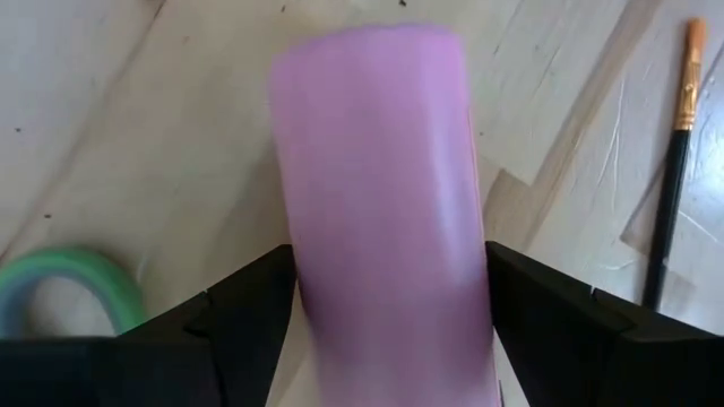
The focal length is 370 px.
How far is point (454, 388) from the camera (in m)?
0.090
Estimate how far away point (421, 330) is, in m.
0.088
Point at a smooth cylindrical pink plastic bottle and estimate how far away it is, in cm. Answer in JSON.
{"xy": [379, 204], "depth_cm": 8.5}
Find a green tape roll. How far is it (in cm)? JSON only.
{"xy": [62, 287], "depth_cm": 11.5}
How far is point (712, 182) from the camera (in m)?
0.148
